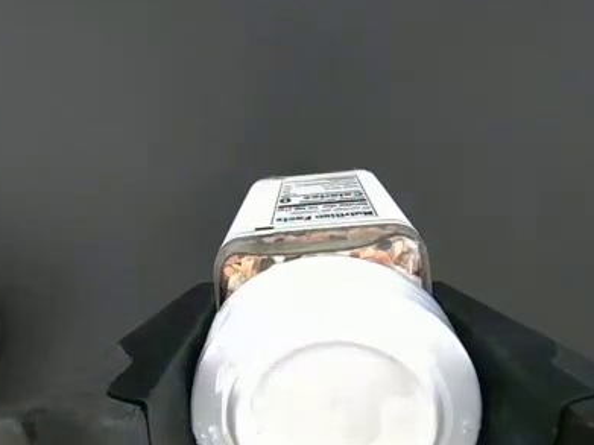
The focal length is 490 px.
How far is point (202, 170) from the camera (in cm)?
18.5
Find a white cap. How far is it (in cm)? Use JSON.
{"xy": [338, 401], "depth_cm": 7.5}
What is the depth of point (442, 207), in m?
0.193
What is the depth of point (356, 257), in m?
0.091
